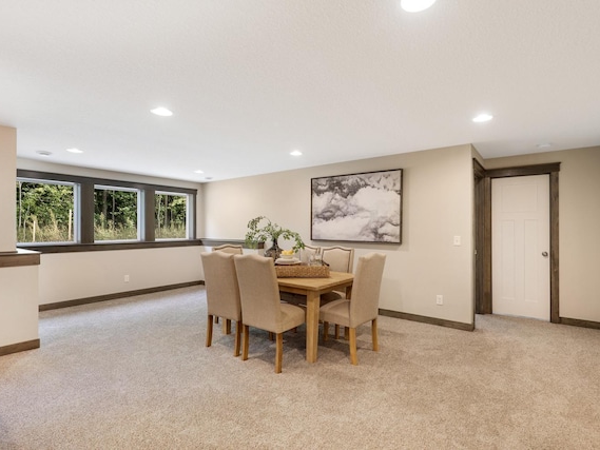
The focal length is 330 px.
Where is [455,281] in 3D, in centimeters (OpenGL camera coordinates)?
(185, -68, -385)

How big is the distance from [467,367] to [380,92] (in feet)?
7.71

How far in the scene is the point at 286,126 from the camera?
3.16 meters

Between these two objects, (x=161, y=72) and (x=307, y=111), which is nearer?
(x=161, y=72)

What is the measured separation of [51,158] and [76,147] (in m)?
1.01

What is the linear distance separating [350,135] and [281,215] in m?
2.48

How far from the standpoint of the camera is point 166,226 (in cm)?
651

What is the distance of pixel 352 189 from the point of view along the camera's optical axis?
466 cm

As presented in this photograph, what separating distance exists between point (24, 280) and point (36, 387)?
1242 millimetres

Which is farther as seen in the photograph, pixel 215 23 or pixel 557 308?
pixel 557 308

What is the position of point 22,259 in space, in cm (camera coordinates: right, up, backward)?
(-265, -33, -317)

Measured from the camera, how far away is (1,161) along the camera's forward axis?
3146mm

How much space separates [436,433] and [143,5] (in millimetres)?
2643

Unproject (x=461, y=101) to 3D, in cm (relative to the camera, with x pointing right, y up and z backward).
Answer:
(123, 94, -245)

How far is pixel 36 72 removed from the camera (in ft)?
6.76

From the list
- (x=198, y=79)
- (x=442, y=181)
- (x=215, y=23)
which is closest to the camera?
(x=215, y=23)

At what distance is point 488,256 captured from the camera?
175 inches

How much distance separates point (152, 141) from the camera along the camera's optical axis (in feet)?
12.2

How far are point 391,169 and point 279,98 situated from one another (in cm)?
234

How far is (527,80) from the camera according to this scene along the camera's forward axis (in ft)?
6.80

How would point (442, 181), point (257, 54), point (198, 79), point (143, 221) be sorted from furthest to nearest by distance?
point (143, 221)
point (442, 181)
point (198, 79)
point (257, 54)

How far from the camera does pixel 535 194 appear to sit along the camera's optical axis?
13.5 feet

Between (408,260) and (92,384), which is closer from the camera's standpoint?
(92,384)
